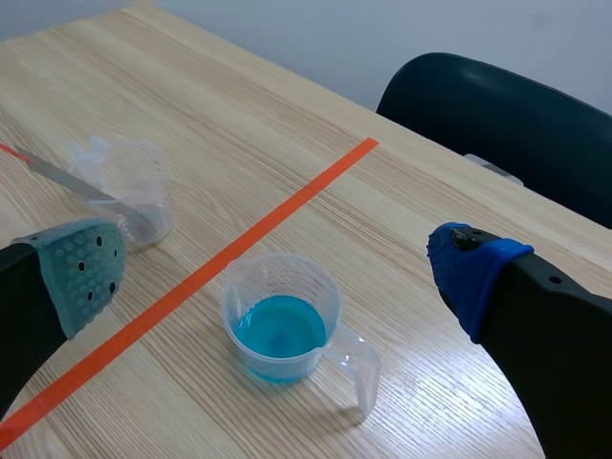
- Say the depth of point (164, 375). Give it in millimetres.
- 331 mm
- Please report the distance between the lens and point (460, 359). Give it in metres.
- 0.360 m
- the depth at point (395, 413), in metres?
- 0.324 m
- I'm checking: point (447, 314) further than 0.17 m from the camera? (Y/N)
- Y
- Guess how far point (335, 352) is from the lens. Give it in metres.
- 0.277 m
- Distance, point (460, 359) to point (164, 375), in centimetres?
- 27.6 cm
